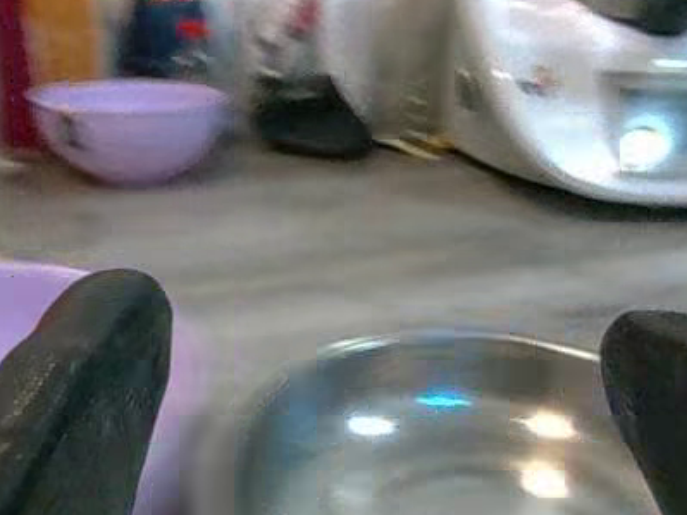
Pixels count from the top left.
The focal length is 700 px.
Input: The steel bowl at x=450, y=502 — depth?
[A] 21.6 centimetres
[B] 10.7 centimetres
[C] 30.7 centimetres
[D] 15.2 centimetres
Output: A
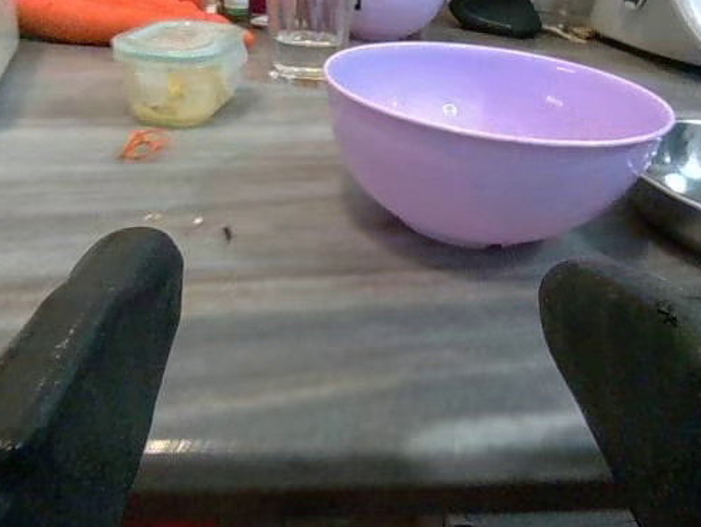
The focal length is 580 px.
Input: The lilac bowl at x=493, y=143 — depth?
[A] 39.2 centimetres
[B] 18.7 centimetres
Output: B
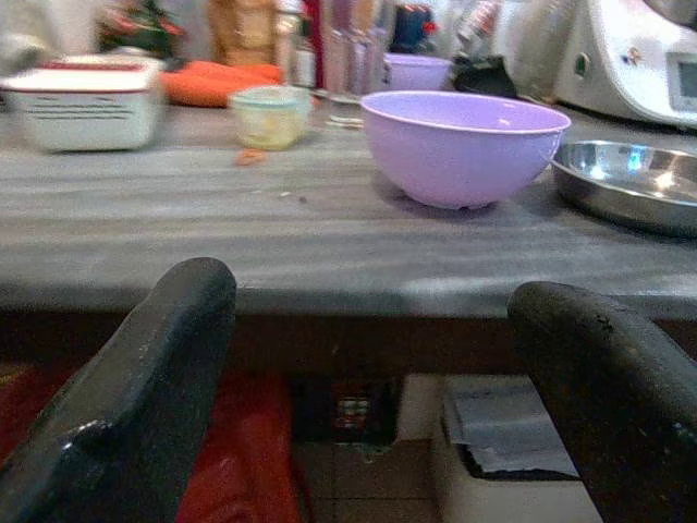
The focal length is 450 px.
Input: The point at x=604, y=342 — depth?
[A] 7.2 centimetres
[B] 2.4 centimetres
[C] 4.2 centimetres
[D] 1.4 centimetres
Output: A
